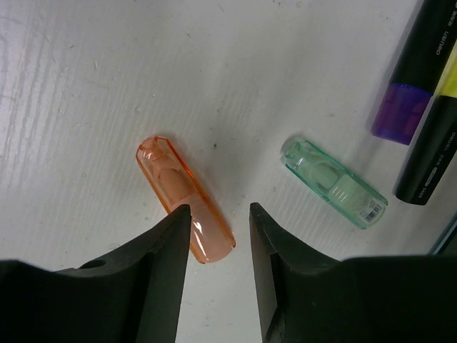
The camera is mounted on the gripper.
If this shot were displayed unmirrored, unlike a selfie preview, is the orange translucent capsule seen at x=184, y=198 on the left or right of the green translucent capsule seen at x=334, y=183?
left
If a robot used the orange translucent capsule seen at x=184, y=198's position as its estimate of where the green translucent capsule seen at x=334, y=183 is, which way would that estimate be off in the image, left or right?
left
